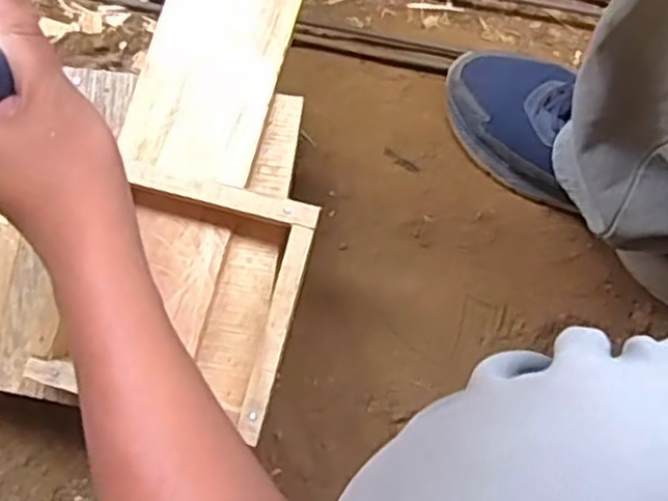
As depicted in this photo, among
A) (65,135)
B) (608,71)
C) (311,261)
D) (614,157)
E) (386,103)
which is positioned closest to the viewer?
(65,135)

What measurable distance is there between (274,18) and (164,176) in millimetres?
145

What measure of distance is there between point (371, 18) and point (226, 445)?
1.676 ft

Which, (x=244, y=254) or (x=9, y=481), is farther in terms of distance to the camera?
(x=9, y=481)

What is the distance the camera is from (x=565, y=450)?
0.531 ft

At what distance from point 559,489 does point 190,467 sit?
16.8 cm

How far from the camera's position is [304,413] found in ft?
1.965

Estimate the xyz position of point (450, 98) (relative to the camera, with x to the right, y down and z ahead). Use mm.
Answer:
(101, -133, 635)

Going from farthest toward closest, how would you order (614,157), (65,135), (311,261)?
1. (311,261)
2. (614,157)
3. (65,135)

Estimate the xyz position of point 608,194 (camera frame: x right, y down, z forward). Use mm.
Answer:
(185, -39, 502)

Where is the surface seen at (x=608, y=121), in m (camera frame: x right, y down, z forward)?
(0.176, -0.083, 0.472)

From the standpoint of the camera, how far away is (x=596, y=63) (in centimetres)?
43.5

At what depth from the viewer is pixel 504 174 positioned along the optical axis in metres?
0.627

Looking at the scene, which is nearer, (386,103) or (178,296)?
(178,296)

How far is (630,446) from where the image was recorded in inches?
6.40

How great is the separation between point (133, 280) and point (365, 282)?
0.945ft

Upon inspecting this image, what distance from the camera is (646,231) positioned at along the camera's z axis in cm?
50.0

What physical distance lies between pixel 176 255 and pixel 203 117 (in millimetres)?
99

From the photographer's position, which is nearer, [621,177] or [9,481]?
[621,177]

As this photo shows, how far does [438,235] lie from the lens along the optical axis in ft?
2.022

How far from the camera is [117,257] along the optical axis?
1.081 ft

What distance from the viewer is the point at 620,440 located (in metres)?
0.163

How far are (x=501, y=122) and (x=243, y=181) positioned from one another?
0.223 m
